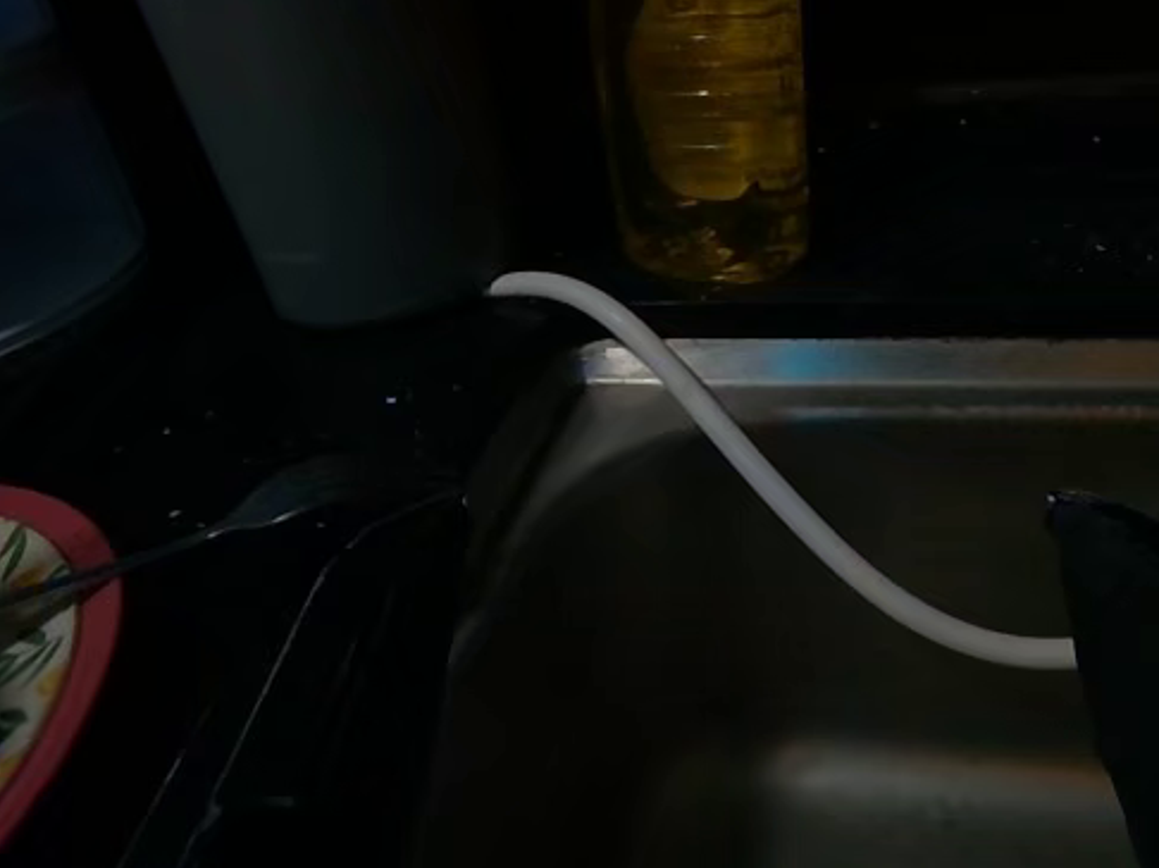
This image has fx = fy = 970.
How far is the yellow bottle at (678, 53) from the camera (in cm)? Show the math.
Real size ≈ 8.0 cm
Endpoints: (600, 57), (800, 49)
Size in the image = √((800 - 600)² + (57 - 49)²) = 200 px
Distance from the camera = focal length × real size / size in the image = 970 × 8.0 / 200 = 38.8 cm
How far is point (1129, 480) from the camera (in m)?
0.360
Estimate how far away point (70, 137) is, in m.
0.437
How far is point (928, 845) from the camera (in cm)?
41.9
